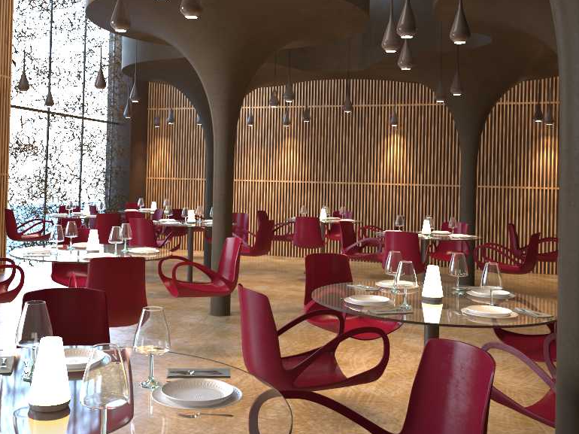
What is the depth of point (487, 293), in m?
4.824
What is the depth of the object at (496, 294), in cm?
483.8
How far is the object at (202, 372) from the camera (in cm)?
272.1
